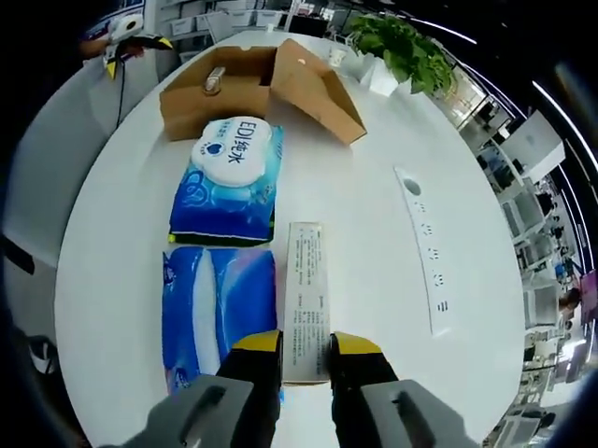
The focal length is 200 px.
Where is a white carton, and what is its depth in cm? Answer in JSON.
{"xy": [306, 341], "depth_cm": 10.1}
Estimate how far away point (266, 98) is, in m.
0.196
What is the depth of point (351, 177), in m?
0.276
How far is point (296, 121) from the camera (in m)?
0.299
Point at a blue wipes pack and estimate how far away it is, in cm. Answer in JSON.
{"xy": [225, 196], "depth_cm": 15.1}
